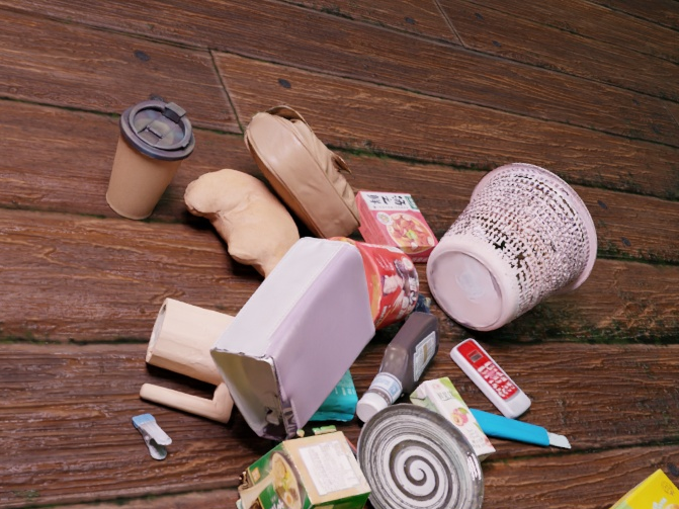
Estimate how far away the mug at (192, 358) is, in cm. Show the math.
Edges: (209, 309), (181, 411)
Physical size across the view ≈ 12.0 cm
Apparent size = √((209 - 181)² + (411 - 309)²) = 106 px
Focal length ≈ 930 px
Distance = focal length · physical size / apparent size = 930 · 12.0 / 106 = 105.3 cm
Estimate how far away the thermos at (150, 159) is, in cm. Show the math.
Edges: (161, 99), (138, 220)
Physical size across the view ≈ 15.4 cm
Apparent size = √((161 - 138)² + (220 - 99)²) = 123 px
Distance = focal length · physical size / apparent size = 930 · 15.4 / 123 = 116.4 cm
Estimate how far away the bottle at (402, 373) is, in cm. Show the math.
Edges: (431, 312), (365, 422)
Physical size across the view ≈ 16.7 cm
Apparent size = √((431 - 365)² + (422 - 312)²) = 128 px
Distance = focal length · physical size / apparent size = 930 · 16.7 / 128 = 121.3 cm
